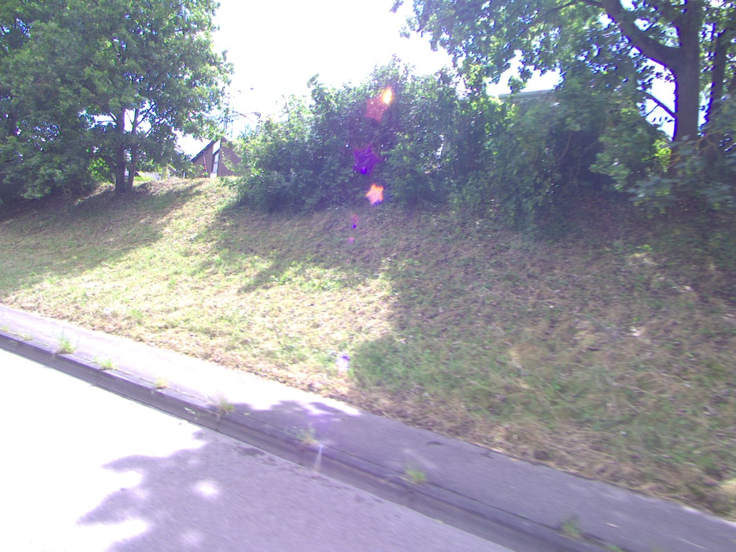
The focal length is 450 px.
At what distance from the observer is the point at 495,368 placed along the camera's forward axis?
577 centimetres

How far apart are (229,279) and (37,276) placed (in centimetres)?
568

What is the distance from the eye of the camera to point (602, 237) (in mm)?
9134

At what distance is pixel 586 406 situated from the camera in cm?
491

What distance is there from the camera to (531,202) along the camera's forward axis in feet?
33.4

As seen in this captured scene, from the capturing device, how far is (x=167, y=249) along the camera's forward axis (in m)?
12.5

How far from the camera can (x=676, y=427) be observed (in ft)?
15.0

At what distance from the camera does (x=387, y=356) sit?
6.27m

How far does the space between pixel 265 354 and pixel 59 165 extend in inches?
578

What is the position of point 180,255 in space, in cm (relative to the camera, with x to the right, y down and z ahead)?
(-492, -50, 1160)

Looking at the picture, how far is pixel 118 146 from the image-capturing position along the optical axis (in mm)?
16682

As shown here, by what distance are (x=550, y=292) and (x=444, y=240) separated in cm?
311

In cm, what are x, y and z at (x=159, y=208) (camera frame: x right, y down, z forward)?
(-791, -245, 1682)

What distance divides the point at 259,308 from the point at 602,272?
5920 millimetres

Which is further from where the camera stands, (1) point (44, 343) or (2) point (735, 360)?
(1) point (44, 343)

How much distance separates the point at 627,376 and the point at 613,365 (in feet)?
0.69

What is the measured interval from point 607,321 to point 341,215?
7856 millimetres

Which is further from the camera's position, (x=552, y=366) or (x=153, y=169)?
(x=153, y=169)

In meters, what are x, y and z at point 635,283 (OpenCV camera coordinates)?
(4.25, 0.12, 7.52)

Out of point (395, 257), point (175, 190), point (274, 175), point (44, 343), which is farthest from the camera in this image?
point (175, 190)

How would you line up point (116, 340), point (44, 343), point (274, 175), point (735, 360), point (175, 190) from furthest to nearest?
point (175, 190), point (274, 175), point (116, 340), point (44, 343), point (735, 360)

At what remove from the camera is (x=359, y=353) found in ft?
20.7

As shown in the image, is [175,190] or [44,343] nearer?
[44,343]
